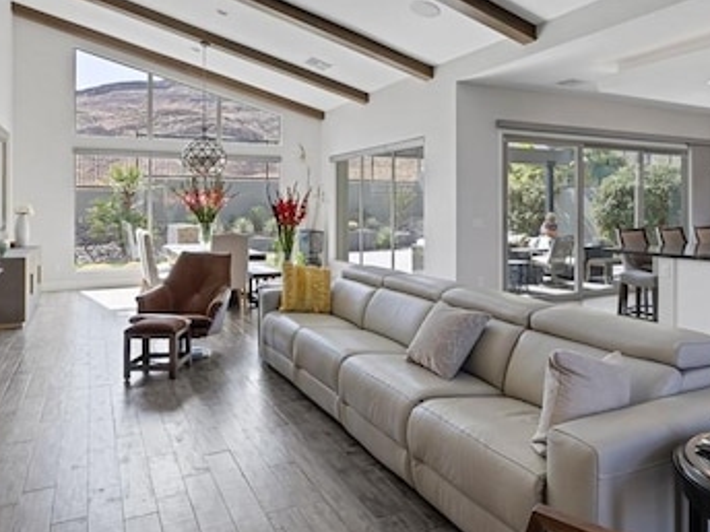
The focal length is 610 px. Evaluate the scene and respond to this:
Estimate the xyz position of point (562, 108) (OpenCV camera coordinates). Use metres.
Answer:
(2.68, -2.04, 7.58)

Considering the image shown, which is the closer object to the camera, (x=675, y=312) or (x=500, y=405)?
(x=500, y=405)

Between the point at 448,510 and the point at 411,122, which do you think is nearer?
the point at 448,510

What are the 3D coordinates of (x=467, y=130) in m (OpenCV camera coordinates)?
(1.33, -1.60, 7.00)

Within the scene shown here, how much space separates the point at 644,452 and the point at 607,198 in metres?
7.04

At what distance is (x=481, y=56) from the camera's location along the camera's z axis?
21.4 feet

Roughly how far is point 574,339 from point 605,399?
64cm

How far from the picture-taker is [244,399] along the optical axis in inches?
168

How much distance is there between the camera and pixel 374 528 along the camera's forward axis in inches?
101

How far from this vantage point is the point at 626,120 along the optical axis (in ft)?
26.6

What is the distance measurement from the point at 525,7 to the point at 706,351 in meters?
4.09

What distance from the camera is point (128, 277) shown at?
10.2 metres

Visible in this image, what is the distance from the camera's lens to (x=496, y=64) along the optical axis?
6.29m

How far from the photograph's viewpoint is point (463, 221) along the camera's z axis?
23.1 ft

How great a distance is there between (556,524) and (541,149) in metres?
6.91

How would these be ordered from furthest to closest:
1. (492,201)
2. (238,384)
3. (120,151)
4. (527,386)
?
(120,151) > (492,201) > (238,384) > (527,386)

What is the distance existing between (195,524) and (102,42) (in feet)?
29.5

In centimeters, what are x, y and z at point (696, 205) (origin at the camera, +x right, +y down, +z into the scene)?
(515, -92, 886)

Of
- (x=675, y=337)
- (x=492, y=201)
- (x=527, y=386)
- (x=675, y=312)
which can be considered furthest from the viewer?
(x=492, y=201)

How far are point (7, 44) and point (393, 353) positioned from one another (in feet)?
24.9

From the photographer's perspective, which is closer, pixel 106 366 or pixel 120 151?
pixel 106 366

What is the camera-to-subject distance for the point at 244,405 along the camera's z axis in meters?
4.13

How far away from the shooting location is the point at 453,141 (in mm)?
7032
